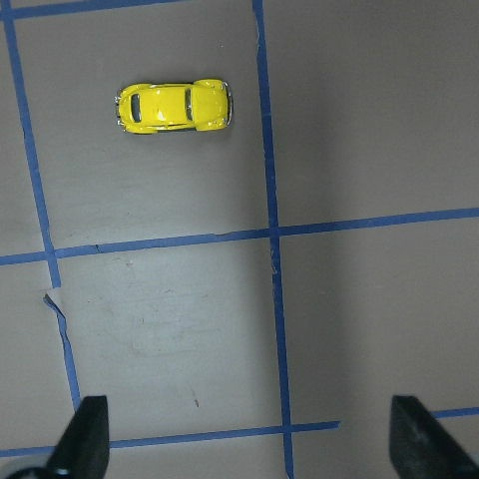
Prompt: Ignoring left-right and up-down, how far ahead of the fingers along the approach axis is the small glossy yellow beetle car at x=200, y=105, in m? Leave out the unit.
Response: 0.297

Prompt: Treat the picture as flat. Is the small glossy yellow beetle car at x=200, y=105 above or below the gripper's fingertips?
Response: above

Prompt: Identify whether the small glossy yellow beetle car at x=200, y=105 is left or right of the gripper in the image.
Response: left

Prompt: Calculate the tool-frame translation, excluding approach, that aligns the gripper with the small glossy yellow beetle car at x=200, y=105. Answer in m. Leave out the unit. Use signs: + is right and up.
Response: [-0.024, 0.154]

